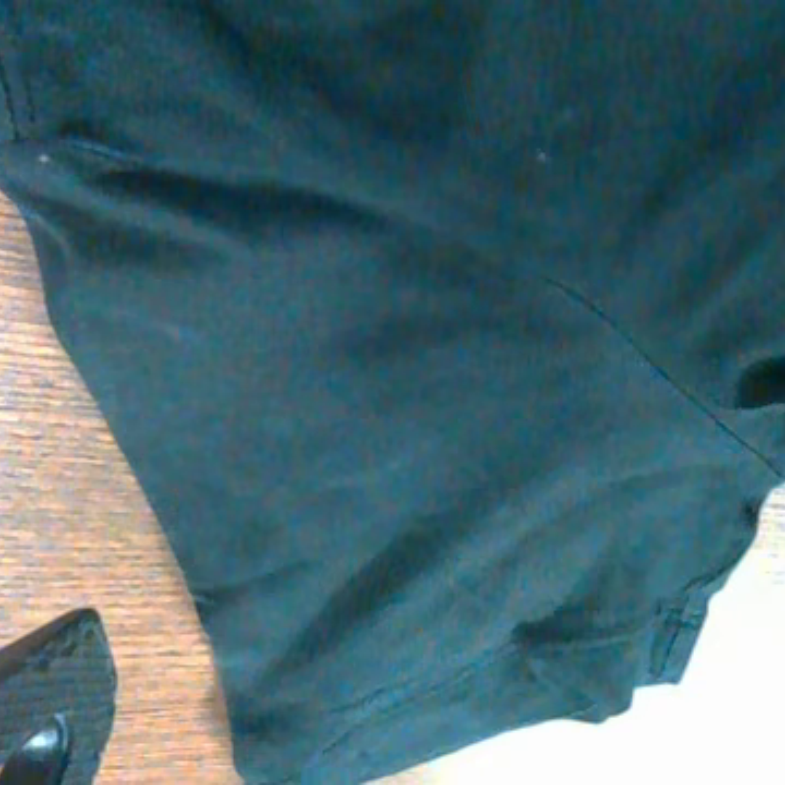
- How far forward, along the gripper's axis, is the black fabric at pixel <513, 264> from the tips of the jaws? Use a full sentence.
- The gripper's remaining advance to be level with the black fabric at pixel <513, 264> is 0.072 metres.
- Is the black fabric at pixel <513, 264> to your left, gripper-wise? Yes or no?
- No.
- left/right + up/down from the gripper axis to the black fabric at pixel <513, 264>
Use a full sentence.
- Aligning the claw with the black fabric at pixel <513, 264> in the end effector's frame takes 0.011 metres right and 0.032 metres up.
